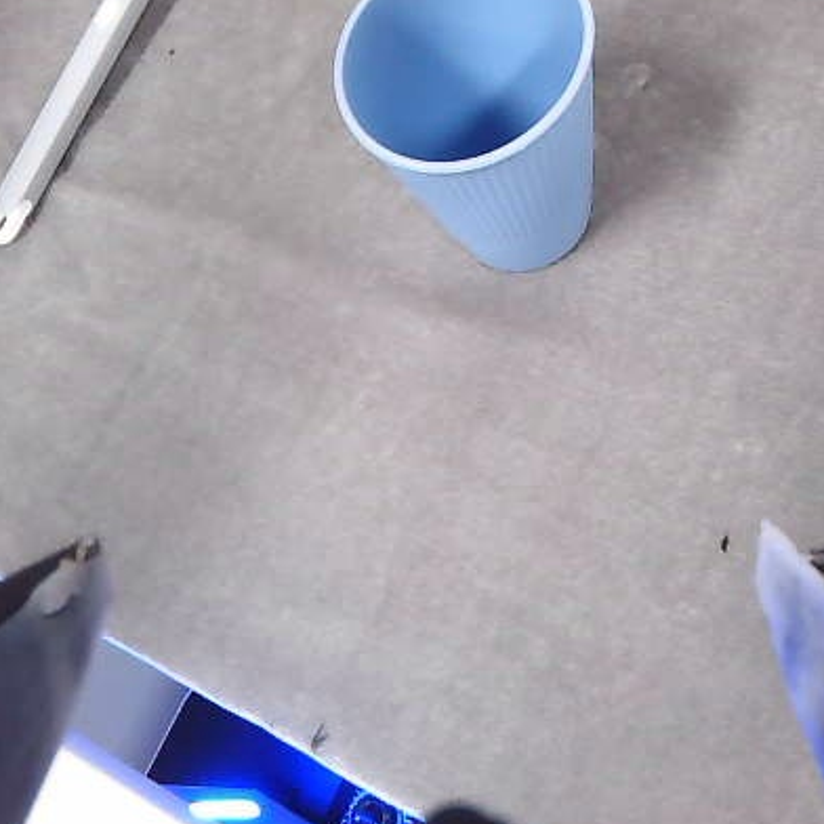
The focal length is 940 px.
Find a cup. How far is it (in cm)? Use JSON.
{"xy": [461, 64], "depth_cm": 35.2}
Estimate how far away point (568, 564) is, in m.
0.344
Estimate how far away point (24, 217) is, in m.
0.456
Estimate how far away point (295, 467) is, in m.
0.383
